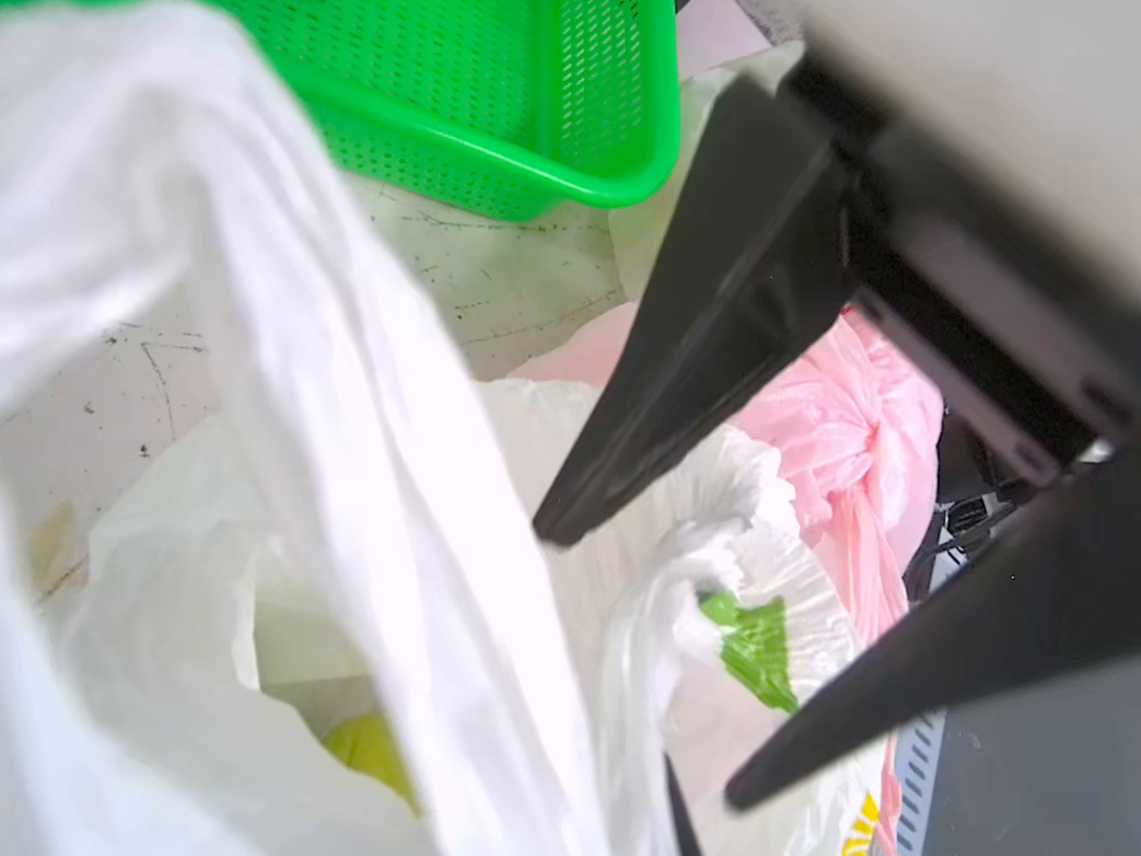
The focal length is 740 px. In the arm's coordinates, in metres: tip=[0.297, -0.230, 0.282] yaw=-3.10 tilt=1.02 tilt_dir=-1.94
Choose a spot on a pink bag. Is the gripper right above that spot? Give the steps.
Pink bag: at (851, 413)
Where the gripper would land: (272, 756)
Offset right in the image ≈ 0.148 m
Offset up in the image ≈ 0.107 m
Image right, in the arm's axes = (cos(yaw), sin(yaw)) = (cos(-3.10), sin(-3.10)) = (-0.999, -0.042)
Image up, in the arm's axes = (-sin(yaw), cos(yaw)) = (0.042, -0.999)
Move = offset right × image right + offset up × image up = 0.148 × (-0.999, -0.042) + 0.107 × (0.042, -0.999) = (-0.143, -0.113) m
Target = tip + move = (0.297, -0.230) + (-0.143, -0.113) = (0.154, -0.343) m
Distance to move = √((-0.143)² + (-0.113)²) = 0.182 m
Lined up (within 0.02 m)? 0.182 ≥ 0.02, so no
